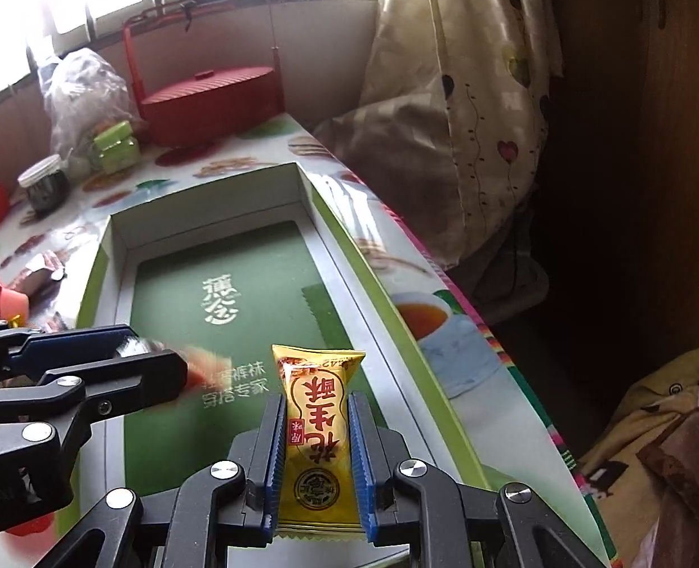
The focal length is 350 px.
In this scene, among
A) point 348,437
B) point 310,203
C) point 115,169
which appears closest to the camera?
point 348,437

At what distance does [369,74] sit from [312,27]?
15.6 cm

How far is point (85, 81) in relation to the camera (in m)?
0.342

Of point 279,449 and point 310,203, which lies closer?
point 279,449

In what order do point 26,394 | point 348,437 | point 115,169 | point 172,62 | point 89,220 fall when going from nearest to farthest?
point 26,394 → point 348,437 → point 89,220 → point 115,169 → point 172,62

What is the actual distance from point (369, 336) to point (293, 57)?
0.653 metres

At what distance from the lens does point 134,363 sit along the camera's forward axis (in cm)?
9.5

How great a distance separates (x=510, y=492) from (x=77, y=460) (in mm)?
180

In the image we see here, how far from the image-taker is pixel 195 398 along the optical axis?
0.144 meters

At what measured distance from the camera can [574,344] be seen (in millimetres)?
759

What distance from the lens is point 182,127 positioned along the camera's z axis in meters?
0.399

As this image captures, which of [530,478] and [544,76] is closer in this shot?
[530,478]

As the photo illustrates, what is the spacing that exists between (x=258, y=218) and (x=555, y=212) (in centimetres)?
74.9

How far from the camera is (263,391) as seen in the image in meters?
0.147

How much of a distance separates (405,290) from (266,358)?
8.6 cm

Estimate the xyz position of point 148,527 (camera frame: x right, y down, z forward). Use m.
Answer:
(-0.043, 0.053, 0.052)

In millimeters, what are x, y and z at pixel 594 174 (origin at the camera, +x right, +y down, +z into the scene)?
(543, -248, 595)

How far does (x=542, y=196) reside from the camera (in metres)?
0.718

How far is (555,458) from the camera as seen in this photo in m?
0.121

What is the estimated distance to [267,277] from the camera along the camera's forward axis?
20.2 cm

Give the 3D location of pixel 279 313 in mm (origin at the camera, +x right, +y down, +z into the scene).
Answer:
(-37, 15, 182)

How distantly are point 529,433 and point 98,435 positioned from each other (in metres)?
0.208

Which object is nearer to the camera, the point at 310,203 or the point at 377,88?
the point at 310,203
